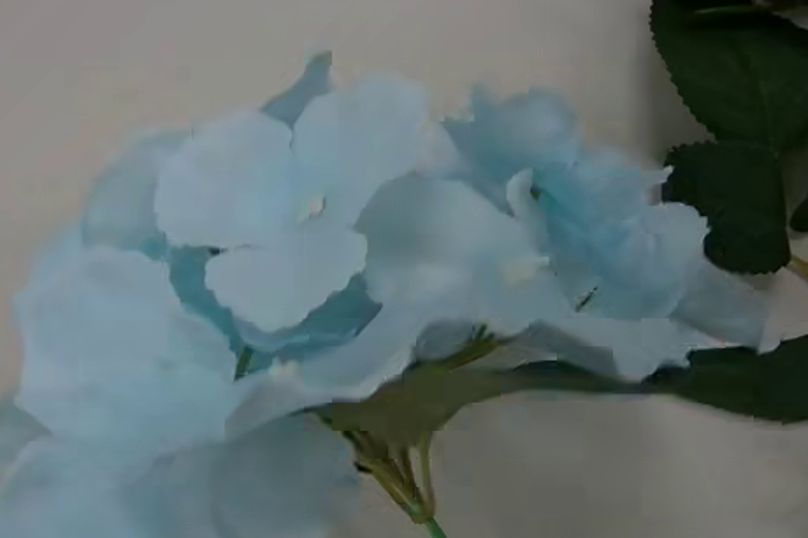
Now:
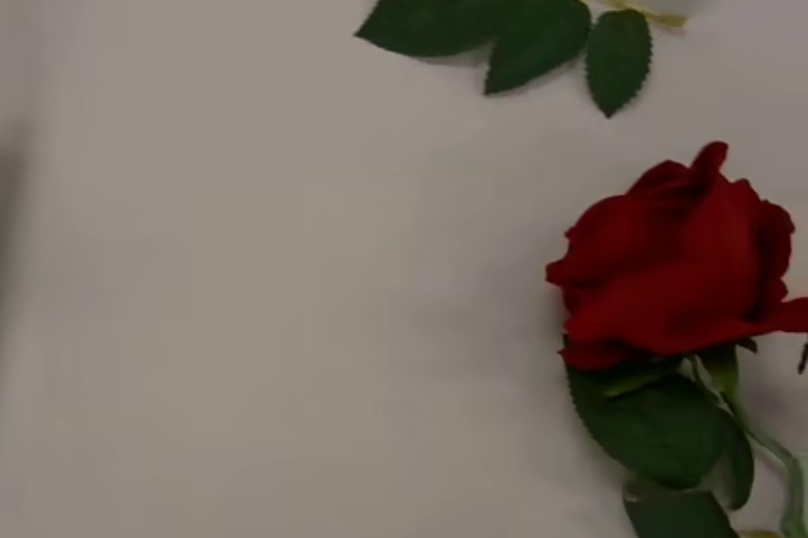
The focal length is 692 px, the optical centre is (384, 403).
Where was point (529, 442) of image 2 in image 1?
[578, 74]
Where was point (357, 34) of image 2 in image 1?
out of view
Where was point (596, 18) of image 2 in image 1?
out of view
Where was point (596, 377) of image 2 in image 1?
out of view
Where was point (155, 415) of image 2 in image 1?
out of view
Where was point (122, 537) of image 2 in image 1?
[75, 22]
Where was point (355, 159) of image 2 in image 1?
out of view
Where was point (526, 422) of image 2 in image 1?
[583, 52]
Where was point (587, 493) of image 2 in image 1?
[624, 154]
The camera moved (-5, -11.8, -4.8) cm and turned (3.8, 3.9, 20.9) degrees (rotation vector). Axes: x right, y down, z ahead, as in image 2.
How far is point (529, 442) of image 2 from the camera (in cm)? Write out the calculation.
In image 1: (578, 74)
Lens distortion: small
With the camera's turn undone = (578, 74) rotated by (-3.8, -3.9, -20.9) degrees = (408, 94)
Parallax in y = 94 − 442 = -348 px
Pixels from centre = 94 − 403 = -309 px
Depth = (focal length × move down − pixels from centre × move ahead) / parallax = (692 × (-11.8) − (-309) × (-4.8)) / (-348) = (-8165.6 − 1483.2) / (-348) = -9648.8 / (-348) = 27.7 cm
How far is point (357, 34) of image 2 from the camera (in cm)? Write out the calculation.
In image 1: out of view, so can't triangulate
Estimated depth ≈ 30.4 cm
